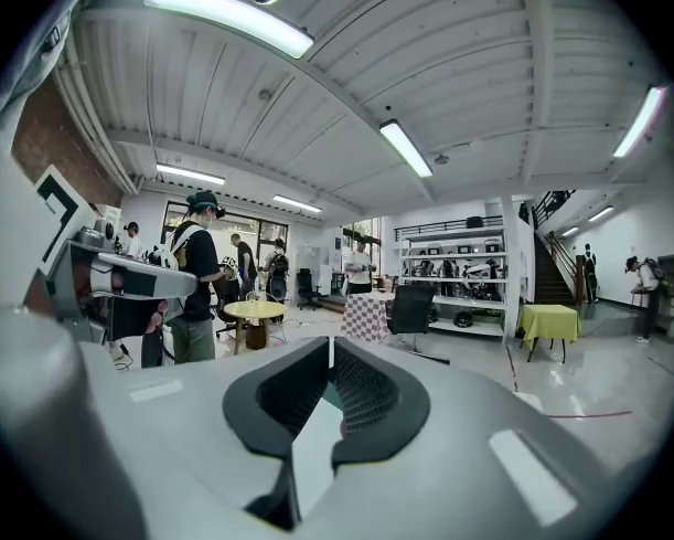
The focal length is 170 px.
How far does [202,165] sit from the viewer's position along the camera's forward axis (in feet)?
7.39

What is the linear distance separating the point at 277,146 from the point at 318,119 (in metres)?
0.82

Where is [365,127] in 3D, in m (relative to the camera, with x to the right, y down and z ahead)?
(0.323, -1.536, 1.440)

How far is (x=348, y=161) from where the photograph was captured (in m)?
2.46

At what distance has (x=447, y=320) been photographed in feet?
9.62

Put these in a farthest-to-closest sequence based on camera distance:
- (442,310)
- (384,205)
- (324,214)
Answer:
(324,214) > (384,205) > (442,310)

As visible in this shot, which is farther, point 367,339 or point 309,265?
point 309,265

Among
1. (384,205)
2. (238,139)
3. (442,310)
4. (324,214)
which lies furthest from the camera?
(324,214)

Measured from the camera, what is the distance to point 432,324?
2.86m

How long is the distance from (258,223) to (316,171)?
2.83 m

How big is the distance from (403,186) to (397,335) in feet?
9.61

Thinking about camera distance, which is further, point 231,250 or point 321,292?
point 321,292

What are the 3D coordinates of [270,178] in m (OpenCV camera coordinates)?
(-1.217, -1.678, 2.679)

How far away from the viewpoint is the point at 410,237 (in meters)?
3.28

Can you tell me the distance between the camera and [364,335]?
2187mm

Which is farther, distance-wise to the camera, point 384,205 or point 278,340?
point 384,205

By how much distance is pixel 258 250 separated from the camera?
4730mm

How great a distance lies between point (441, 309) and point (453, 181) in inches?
105.51

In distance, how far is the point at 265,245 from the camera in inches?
191.49

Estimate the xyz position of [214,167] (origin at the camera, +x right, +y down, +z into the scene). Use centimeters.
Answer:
(-234.6, -194.1, 240.4)

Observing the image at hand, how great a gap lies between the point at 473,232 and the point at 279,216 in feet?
16.28

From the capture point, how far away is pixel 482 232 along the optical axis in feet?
7.55

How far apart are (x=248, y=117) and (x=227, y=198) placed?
2.94 metres
